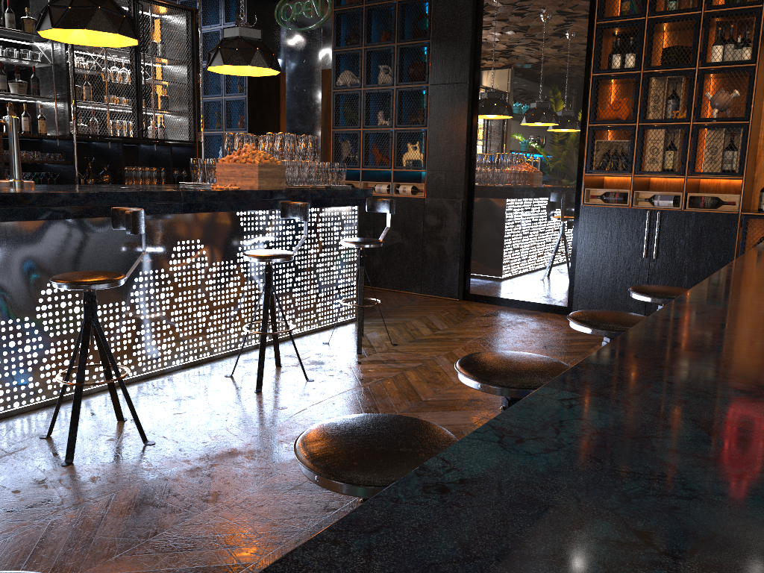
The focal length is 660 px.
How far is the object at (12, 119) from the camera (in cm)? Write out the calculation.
Edge pixels: (11, 104), (10, 134)
Physical size: about 28.7 cm
Size in pixels = sqrt((11 - 10)^2 + (134 - 104)^2) = 30 px
Distance from the camera = focal length * physical size / size in pixels = 660 * 28.7 / 30 = 631.4 cm
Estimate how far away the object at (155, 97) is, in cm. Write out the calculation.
Edge pixels: (156, 83), (157, 109)
Physical size: about 29.1 cm
Size in pixels = sqrt((157 - 156)^2 + (109 - 83)^2) = 26 px
Distance from the camera = focal length * physical size / size in pixels = 660 * 29.1 / 26 = 738.7 cm
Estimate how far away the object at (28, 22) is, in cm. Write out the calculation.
Edge pixels: (28, 7), (25, 32)
Physical size: about 24.8 cm
Size in pixels = sqrt((28 - 25)^2 + (32 - 7)^2) = 25 px
Distance from the camera = focal length * physical size / size in pixels = 660 * 24.8 / 25 = 654.7 cm
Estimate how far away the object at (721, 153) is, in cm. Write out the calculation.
Edge pixels: (721, 128), (721, 173)
Physical size: about 37.6 cm
Size in pixels = 173 - 128 = 45 px
Distance from the camera = focal length * physical size / size in pixels = 660 * 37.6 / 45 = 551.5 cm
